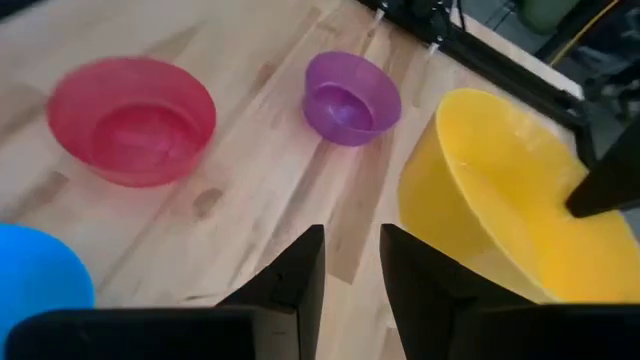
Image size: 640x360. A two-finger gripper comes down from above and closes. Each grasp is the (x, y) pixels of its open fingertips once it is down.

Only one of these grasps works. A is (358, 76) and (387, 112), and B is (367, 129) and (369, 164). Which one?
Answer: B

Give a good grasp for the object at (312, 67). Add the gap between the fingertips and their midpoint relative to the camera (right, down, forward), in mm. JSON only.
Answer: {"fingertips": [[371, 120], [395, 136]], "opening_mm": 35, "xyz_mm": [68, -66, 396]}

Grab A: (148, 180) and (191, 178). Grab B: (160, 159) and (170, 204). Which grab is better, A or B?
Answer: B

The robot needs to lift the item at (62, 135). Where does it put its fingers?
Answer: [[22, 129], [113, 126]]

